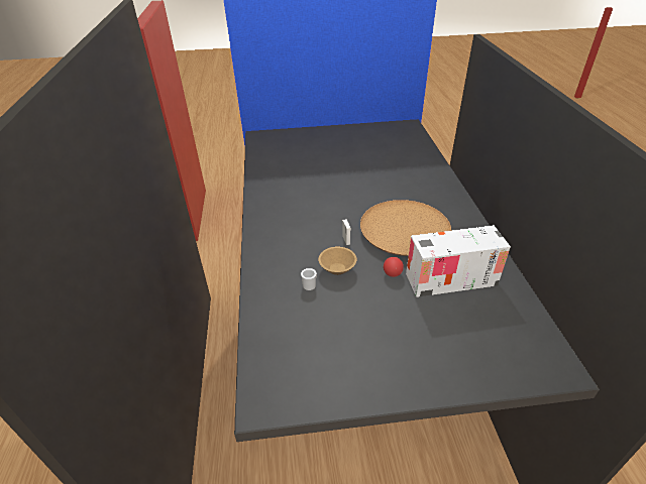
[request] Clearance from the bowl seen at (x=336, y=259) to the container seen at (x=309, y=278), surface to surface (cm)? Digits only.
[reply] 2
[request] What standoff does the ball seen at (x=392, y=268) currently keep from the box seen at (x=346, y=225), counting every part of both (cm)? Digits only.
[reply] 11
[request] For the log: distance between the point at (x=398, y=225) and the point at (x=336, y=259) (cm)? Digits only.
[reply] 20
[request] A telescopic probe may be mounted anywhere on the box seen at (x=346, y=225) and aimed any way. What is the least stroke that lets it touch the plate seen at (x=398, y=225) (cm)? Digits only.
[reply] 3
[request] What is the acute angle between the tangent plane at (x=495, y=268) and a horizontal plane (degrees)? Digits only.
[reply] 90
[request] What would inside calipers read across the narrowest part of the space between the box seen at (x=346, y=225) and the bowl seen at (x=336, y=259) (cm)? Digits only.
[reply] 4
